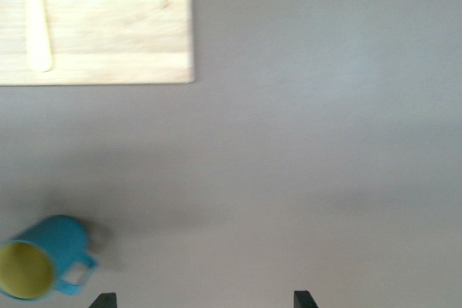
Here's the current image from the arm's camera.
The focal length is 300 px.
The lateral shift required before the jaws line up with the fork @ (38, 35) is 8.5 inches left.
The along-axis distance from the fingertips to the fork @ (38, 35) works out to 8.9 inches.
